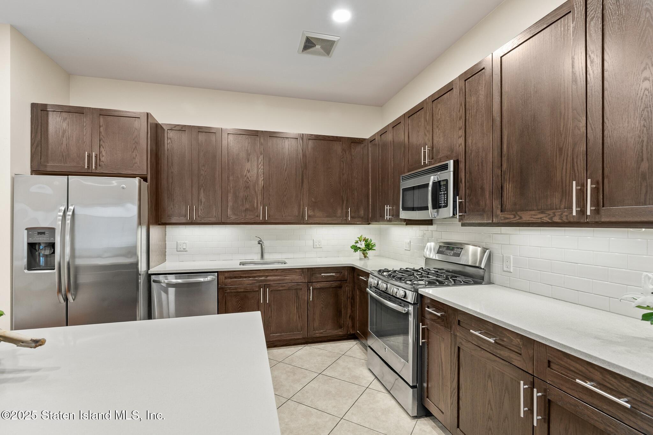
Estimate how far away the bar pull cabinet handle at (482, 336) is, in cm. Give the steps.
Edge pixels: (470, 329), (495, 342)
Real size ~ 14.1 cm
Size in pixels = sqrt((495 - 470)**2 + (342 - 329)**2) = 28 px
Focal length ~ 290 px
Depth = focal length * real size / size in pixels = 290 * 14.1 / 28 = 146.0 cm
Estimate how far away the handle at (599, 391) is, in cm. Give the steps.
Edge pixels: (576, 379), (631, 407)
Real size ~ 21.6 cm
Size in pixels = sqrt((631 - 576)**2 + (407 - 379)**2) = 62 px
Depth = focal length * real size / size in pixels = 290 * 21.6 / 62 = 101.0 cm
